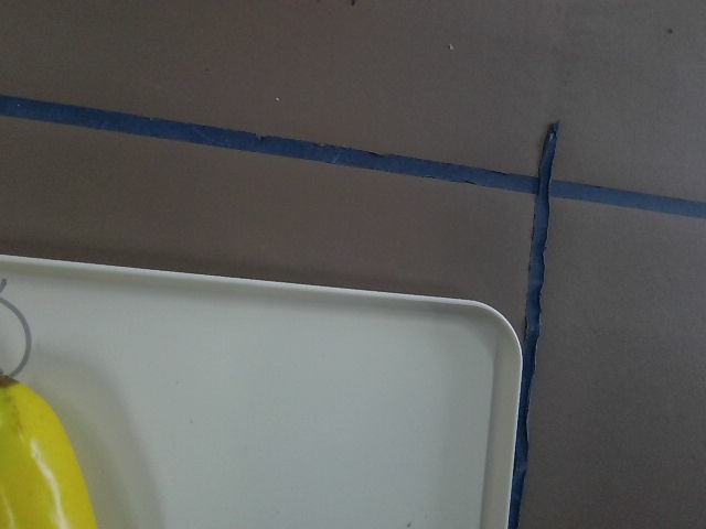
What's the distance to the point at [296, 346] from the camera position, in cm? 27.2
